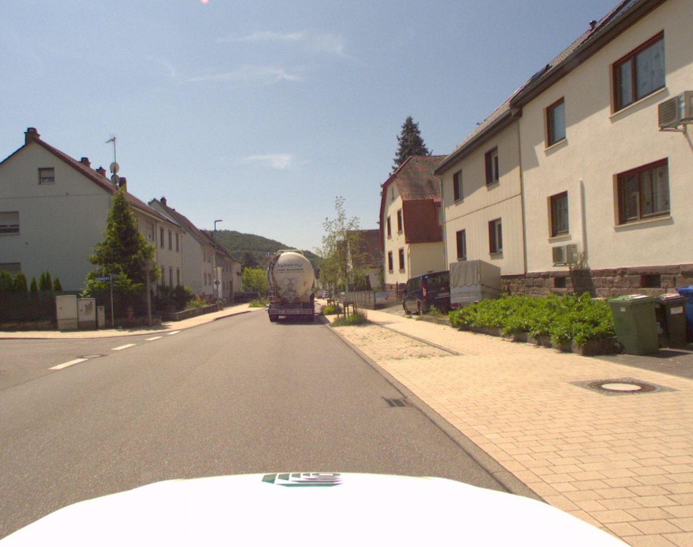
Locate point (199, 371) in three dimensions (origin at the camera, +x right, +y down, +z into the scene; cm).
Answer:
(-292, 190, 911)

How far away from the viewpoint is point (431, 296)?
21537 millimetres

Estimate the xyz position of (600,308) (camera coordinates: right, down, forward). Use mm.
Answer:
(5401, 779, 11097)

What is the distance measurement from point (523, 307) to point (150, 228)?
2780 centimetres

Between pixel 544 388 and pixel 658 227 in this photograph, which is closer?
pixel 544 388

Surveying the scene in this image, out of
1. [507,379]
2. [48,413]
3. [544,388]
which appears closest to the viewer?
[48,413]

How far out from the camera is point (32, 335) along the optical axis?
17213 mm

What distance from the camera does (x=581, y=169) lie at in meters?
14.6

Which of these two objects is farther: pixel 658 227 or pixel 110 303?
pixel 110 303

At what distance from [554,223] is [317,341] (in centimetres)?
855

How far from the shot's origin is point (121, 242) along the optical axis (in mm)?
22610

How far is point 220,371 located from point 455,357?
15.7ft

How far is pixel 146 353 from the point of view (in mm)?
11926

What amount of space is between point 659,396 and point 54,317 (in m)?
20.8

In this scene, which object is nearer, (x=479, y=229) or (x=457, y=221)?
(x=479, y=229)

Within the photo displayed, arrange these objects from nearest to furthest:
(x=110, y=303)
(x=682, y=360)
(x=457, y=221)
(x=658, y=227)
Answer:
(x=682, y=360) < (x=658, y=227) < (x=110, y=303) < (x=457, y=221)

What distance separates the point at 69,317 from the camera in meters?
19.1

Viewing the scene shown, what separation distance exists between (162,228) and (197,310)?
7.78m

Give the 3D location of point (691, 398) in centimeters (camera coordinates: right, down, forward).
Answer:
(397, 146, 606)

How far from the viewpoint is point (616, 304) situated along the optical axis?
380 inches

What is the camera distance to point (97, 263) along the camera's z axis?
22771 mm

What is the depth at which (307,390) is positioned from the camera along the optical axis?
7326 mm

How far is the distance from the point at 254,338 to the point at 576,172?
36.3ft
